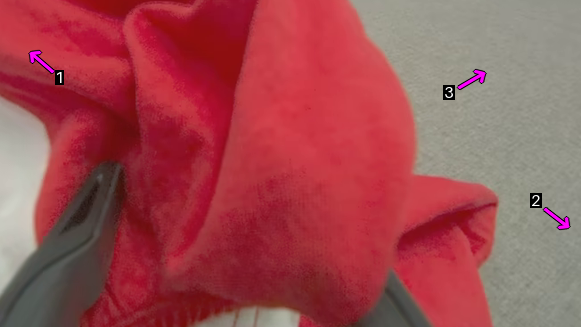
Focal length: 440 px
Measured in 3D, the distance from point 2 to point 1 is 10.4 inches.
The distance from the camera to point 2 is 9.9 inches.
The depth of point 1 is 3.4 inches.
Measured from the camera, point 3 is 14.4 inches away.
